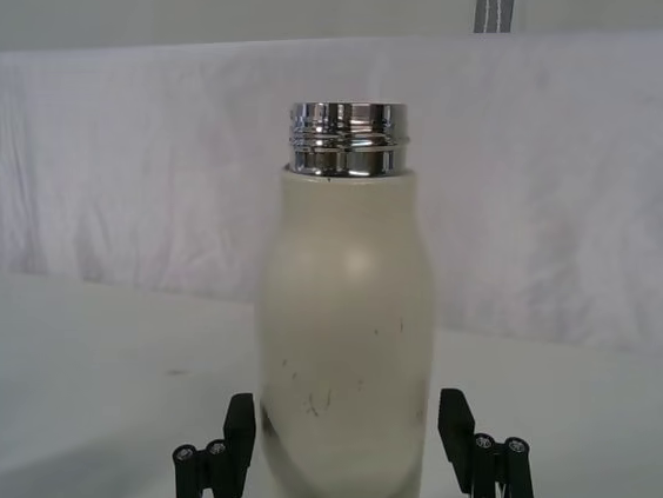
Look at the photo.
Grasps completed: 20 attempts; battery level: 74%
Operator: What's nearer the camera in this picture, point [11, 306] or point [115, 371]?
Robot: Point [115, 371].
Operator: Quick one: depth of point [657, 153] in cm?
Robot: 45.8 cm.
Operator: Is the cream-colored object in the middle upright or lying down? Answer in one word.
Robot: Upright
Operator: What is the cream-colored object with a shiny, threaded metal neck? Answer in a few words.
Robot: A metal water bottle
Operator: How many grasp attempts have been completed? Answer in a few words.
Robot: 20 attempts
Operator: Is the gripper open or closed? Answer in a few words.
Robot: It is open
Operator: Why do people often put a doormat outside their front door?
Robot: It lets people wipe dirt off their shoes before they come inside.
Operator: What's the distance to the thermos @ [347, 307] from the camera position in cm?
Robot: 14.5 cm.
